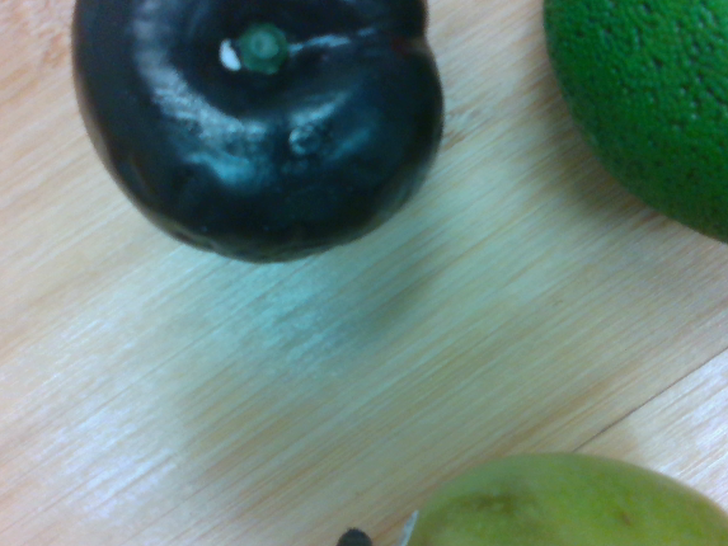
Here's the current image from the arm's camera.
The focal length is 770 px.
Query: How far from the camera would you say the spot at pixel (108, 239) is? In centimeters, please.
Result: I'd estimate 17.0 cm.
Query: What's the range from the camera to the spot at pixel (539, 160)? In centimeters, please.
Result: About 17.2 cm from the camera.
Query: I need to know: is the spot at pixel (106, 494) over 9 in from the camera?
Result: no
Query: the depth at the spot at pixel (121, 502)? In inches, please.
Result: Depth: 6.8 in.
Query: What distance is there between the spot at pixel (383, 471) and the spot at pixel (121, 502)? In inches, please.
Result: That's roughly 2.3 in.
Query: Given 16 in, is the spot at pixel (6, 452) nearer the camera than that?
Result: yes
